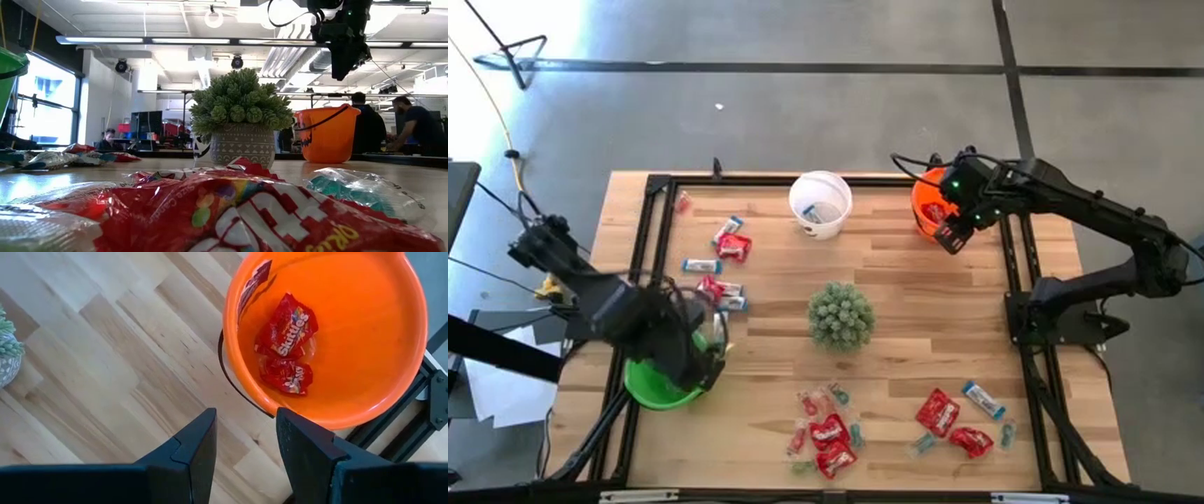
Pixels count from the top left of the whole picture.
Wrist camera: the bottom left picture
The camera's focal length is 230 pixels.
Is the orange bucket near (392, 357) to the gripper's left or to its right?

Right.

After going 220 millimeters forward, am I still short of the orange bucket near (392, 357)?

No.

